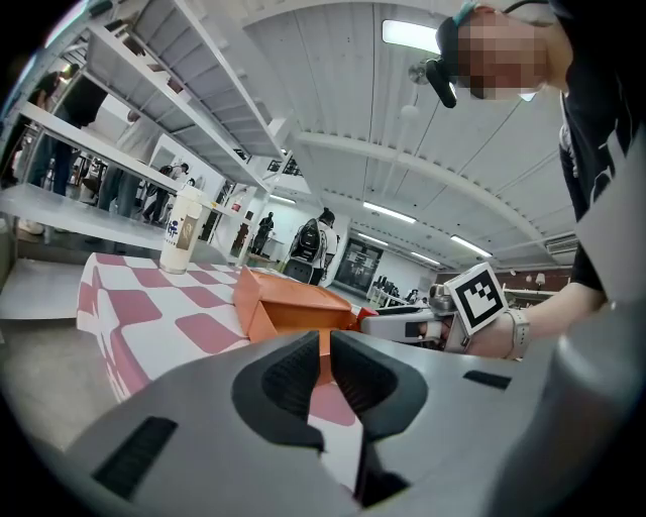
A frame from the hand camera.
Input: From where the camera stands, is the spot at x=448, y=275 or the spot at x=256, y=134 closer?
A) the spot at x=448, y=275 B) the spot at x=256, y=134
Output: B)
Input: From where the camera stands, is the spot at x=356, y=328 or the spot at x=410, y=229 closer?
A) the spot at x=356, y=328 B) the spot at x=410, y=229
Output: A)
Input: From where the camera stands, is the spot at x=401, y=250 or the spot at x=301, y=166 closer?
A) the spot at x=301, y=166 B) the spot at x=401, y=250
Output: A)
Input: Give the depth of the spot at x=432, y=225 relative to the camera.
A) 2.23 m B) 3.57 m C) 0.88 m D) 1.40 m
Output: B)
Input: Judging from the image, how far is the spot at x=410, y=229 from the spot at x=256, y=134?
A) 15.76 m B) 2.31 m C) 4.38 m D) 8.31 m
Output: C)
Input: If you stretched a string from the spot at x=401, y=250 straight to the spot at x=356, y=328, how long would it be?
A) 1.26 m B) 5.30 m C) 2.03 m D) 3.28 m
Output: B)
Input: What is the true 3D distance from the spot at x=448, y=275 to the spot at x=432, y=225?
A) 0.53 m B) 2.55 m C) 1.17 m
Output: B)
